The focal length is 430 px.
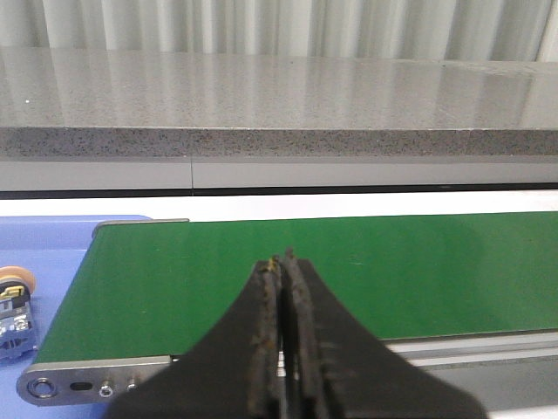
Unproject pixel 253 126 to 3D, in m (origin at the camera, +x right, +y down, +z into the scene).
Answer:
(-0.034, -0.081, 0.544)

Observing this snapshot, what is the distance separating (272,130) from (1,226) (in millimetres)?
311

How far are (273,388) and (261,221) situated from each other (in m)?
0.32

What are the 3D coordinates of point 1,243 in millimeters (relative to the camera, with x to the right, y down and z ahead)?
(-281, 54, 435)

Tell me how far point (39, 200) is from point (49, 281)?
7.33 inches

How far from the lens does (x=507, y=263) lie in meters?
0.34

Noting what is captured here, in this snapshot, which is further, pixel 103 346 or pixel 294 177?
pixel 294 177

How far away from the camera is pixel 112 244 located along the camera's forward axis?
341 millimetres

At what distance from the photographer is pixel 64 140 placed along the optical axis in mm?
518

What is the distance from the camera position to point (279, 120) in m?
0.57

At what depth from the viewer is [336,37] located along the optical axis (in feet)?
3.69

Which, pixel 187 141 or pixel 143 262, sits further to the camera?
pixel 187 141

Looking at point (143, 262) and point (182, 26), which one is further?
point (182, 26)

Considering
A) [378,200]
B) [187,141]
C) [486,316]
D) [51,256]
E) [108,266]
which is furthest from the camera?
[378,200]

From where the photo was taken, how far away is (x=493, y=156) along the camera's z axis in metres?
0.59

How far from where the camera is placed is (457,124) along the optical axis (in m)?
0.58

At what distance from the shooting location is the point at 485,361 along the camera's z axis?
275 mm

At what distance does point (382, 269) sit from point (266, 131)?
0.886ft

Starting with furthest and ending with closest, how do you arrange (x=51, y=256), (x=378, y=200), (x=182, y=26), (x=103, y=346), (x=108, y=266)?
(x=182, y=26)
(x=378, y=200)
(x=51, y=256)
(x=108, y=266)
(x=103, y=346)

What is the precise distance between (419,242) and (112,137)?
1.233 feet

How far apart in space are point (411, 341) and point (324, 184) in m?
0.35

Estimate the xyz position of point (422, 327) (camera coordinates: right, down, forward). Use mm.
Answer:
(89, 86, 270)

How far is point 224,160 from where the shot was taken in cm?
55.4
